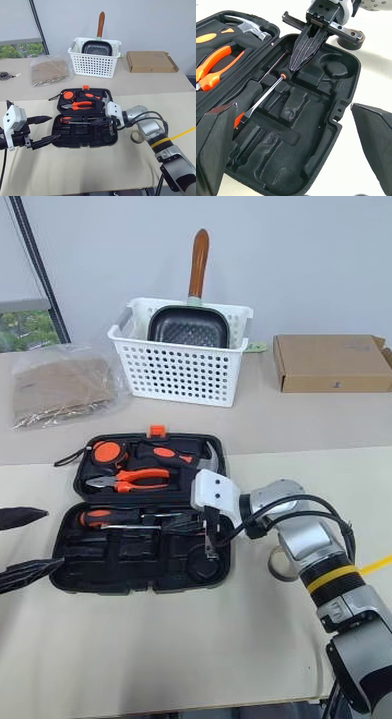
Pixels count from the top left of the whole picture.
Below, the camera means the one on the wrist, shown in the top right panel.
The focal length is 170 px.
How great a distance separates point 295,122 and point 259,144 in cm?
5.6

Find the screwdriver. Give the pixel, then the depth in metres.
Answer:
(256, 104), 0.207 metres

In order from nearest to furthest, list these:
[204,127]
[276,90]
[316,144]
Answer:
1. [204,127]
2. [316,144]
3. [276,90]

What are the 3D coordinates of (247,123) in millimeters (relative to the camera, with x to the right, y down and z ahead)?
(-56, 30, 198)

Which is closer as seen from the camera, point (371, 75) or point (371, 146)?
point (371, 146)

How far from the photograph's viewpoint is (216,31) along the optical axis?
0.932ft

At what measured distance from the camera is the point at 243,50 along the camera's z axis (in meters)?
0.26

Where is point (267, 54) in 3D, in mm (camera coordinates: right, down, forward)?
(-42, -66, 261)

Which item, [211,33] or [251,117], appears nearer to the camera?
[251,117]

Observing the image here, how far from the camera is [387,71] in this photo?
1.034 ft

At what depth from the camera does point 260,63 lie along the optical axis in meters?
0.25

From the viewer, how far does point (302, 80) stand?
250mm

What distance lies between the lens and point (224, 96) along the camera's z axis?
20.2 centimetres

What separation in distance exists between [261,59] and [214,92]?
86 mm

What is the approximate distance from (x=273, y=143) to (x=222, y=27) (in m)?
0.24

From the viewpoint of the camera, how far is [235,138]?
0.18 metres

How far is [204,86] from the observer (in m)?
0.21

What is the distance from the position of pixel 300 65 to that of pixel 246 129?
4.53 inches
